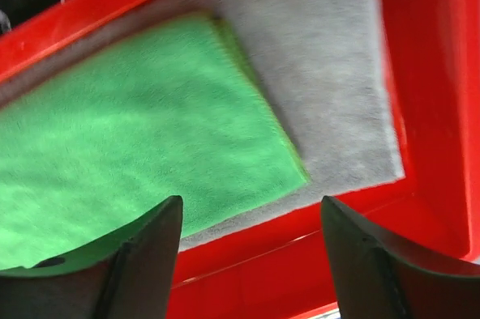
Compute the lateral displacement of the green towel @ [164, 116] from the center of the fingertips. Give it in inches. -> Left: 2.1in.
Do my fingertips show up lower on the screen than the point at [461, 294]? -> No.
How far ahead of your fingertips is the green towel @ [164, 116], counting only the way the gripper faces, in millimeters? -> 65mm.
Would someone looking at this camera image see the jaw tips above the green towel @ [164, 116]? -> No.
